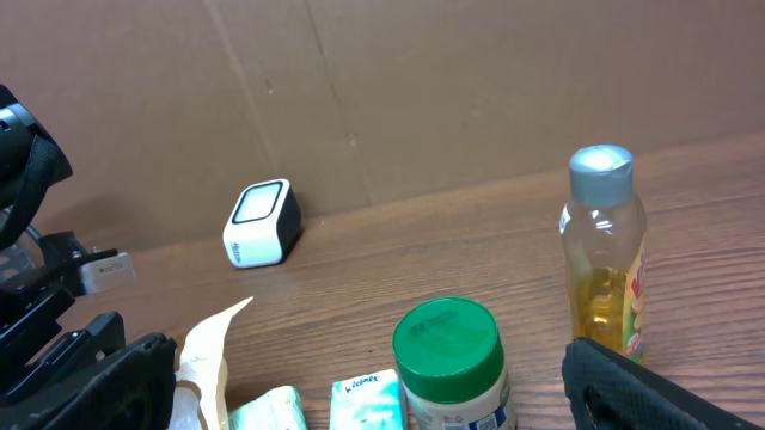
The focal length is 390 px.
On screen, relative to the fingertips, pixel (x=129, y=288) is higher.
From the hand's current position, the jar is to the right.
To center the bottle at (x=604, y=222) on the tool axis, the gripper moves 12 cm right and 2 cm down.
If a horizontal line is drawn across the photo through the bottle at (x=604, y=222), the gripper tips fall below it.
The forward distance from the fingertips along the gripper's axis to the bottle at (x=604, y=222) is 12 cm.
